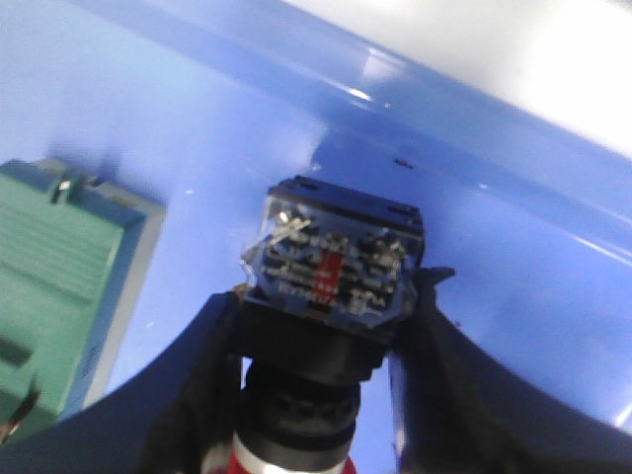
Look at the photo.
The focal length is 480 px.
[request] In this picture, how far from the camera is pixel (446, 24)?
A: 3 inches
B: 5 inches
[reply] B
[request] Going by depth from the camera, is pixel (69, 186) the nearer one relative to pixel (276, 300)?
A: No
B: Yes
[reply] A
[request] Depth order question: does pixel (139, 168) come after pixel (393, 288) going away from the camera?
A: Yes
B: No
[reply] A
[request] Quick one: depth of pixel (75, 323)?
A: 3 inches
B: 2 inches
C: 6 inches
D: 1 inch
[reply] C
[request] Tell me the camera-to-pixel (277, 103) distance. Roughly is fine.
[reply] 6 inches
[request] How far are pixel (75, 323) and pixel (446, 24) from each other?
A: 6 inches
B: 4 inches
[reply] A
